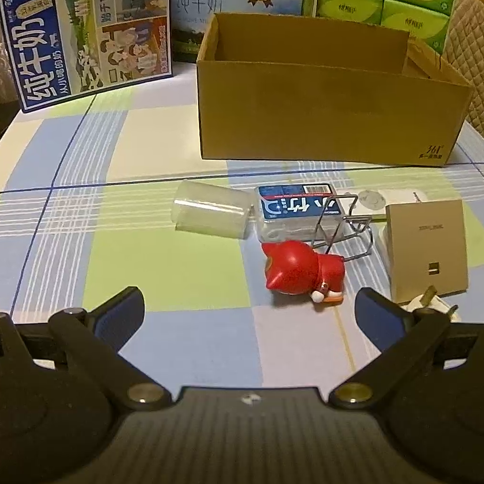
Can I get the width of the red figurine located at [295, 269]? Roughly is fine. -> 4 cm.
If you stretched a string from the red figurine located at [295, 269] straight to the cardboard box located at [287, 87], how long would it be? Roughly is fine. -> 19 cm.
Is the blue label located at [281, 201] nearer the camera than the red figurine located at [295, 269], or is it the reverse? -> The red figurine.
